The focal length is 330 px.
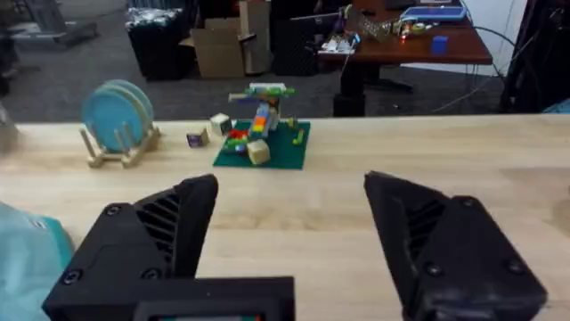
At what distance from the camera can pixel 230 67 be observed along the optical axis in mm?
3250

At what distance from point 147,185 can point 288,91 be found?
295mm

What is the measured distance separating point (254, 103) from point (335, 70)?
2847mm

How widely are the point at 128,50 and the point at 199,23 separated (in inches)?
67.67

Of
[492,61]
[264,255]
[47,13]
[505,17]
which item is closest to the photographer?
[264,255]

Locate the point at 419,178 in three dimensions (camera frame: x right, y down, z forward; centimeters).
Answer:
(20.7, 3.7, 51.4)

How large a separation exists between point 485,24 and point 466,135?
2.325 m

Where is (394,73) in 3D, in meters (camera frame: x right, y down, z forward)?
(0.984, -0.759, 3.012)

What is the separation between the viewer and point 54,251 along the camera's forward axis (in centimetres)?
38.8

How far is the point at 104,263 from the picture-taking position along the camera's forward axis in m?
0.113

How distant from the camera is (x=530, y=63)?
1.844 meters

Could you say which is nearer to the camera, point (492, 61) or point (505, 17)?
point (492, 61)

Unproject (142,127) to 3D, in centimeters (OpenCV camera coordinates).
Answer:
(-26.7, -5.1, 59.5)

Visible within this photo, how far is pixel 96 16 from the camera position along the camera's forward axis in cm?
609.9

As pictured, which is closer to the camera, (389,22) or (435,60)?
(435,60)

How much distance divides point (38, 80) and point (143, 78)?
1.293 meters

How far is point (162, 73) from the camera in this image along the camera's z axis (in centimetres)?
333.3

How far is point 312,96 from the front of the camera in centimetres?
283.4

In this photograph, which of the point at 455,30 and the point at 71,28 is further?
the point at 71,28

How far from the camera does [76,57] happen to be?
14.340 ft

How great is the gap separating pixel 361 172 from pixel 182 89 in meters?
2.920

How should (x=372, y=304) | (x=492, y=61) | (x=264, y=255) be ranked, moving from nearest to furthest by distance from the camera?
(x=372, y=304) < (x=264, y=255) < (x=492, y=61)

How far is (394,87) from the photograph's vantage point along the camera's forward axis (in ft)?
8.925
